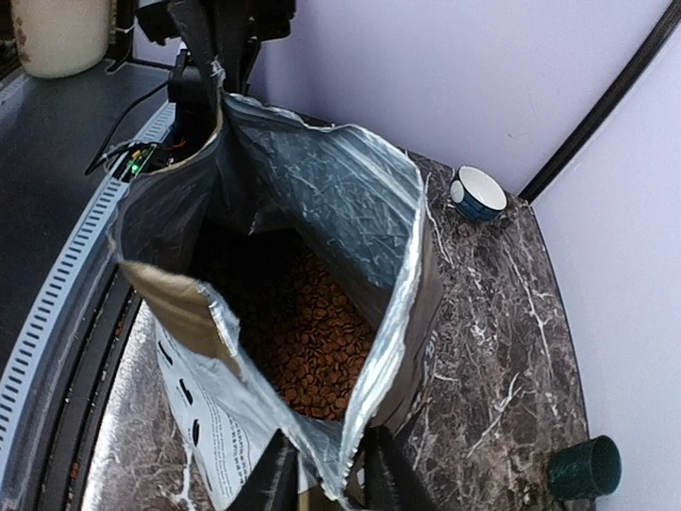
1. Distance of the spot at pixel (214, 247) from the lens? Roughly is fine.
0.27 m
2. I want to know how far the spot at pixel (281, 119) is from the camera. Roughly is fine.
0.18 m
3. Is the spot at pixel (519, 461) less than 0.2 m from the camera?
Nope
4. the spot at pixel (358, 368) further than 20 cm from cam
Yep
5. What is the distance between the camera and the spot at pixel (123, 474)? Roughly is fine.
0.27 m
